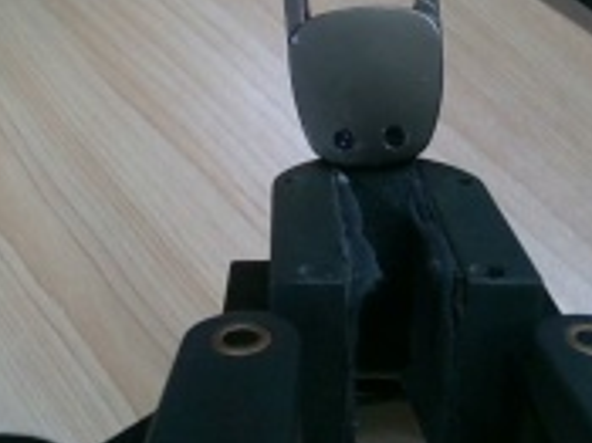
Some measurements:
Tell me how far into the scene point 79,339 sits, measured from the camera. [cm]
about 24.6 centimeters

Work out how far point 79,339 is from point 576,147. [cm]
about 17.9 centimeters

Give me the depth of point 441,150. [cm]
about 25.4 centimeters

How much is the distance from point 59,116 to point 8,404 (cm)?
about 10.7 centimeters

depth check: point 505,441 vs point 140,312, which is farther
point 140,312

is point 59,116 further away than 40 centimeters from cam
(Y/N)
N

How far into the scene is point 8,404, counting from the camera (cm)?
about 24.0 centimeters

